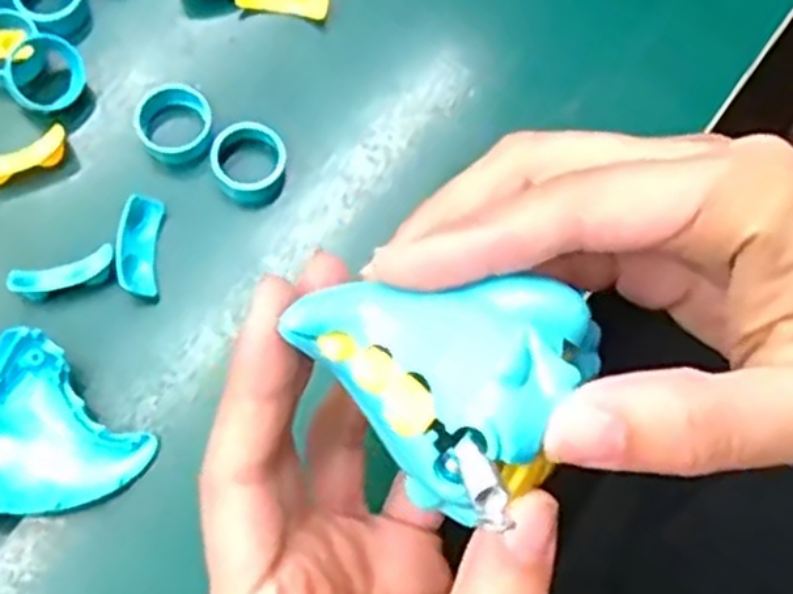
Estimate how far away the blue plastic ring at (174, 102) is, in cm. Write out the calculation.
Edge pixels: (173, 83), (173, 166)
True span ≈ 2.9 cm
Span in the image = 166 - 83 = 83 px
Focal length ≈ 920 px
Depth = focal length × true span / span in the image = 920 × 2.9 / 83 = 32.1 cm
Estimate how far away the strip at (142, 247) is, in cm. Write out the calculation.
Edge pixels: (144, 195), (134, 296)
True span ≈ 3.4 cm
Span in the image = √((144 - 134)² + (296 - 195)²) = 101 px
Depth = focal length × true span / span in the image = 920 × 3.4 / 101 = 31.0 cm
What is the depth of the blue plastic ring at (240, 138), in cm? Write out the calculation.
Edge pixels: (247, 121), (247, 207)
True span ≈ 3.0 cm
Span in the image = 207 - 121 = 86 px
Depth = focal length × true span / span in the image = 920 × 3.0 / 86 = 32.1 cm
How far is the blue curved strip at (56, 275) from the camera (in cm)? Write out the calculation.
Edge pixels: (6, 287), (113, 257)
True span ≈ 3.7 cm
Span in the image = √((113 - 6)² + (287 - 257)²) = 111 px
Depth = focal length × true span / span in the image = 920 × 3.7 / 111 = 30.7 cm
